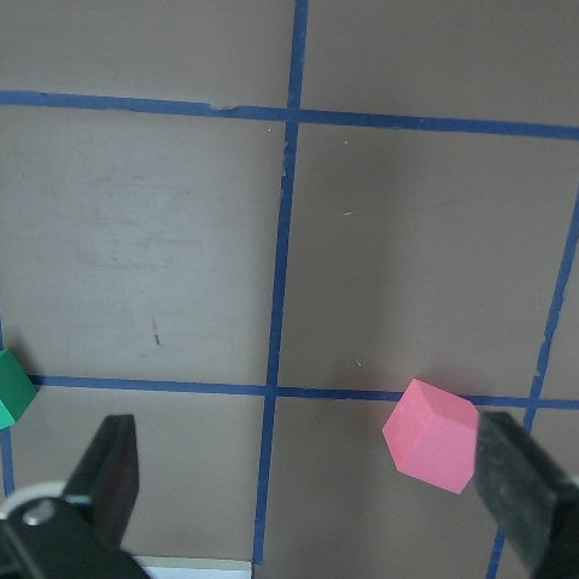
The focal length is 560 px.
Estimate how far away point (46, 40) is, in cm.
41.3
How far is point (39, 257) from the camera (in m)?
0.465
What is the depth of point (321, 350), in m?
0.496
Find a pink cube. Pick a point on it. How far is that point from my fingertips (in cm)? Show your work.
Where the fingertips would meet: at (305, 424), depth ≈ 15.9 cm
Pink cube: at (432, 434), depth ≈ 45.2 cm
Ahead = object depth − fingertip depth = 45.2 − 15.9 = 29.3 cm
Right of the fingertips ≈ 12.3 cm
Down from the fingertips ≈ 7.9 cm
Straight-line distance = √(ahead² + right² + down²) = √(29.3² + 12.3² + 7.9²) = 32.7 cm
